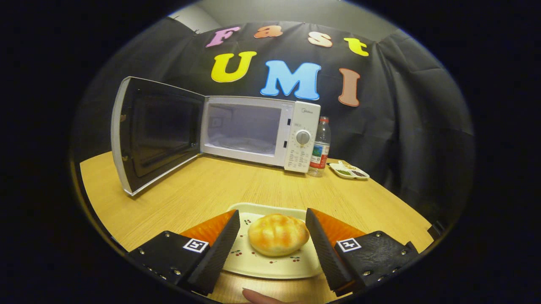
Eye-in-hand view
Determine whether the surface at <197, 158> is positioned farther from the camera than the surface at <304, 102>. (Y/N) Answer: Y
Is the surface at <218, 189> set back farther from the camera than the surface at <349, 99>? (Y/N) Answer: N
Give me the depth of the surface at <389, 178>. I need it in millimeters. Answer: ~626 millimetres
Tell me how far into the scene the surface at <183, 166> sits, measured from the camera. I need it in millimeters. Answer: ~370 millimetres
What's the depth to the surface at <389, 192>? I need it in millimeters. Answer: ~346 millimetres
